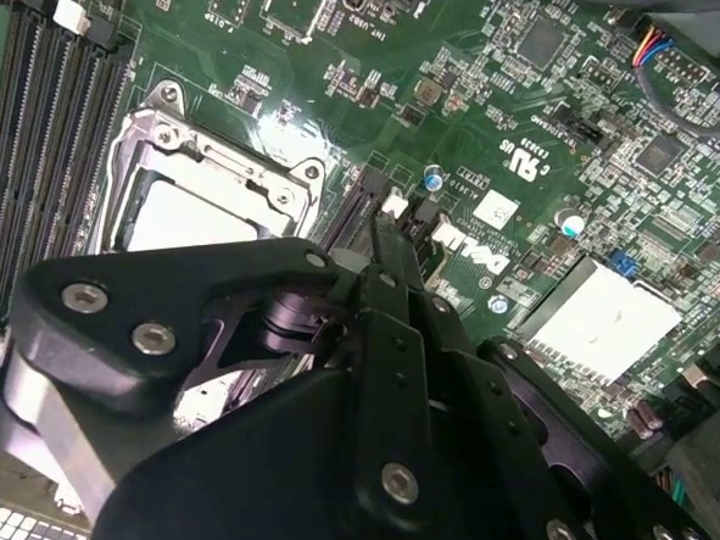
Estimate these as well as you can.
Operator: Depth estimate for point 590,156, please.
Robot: 17.1 centimetres
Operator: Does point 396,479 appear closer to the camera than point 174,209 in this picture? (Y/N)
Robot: Y
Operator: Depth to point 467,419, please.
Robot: 9.1 centimetres
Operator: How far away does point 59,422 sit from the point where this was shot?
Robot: 6.7 centimetres
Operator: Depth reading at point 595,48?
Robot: 15.4 centimetres
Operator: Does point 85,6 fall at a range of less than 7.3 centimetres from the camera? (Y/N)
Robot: N
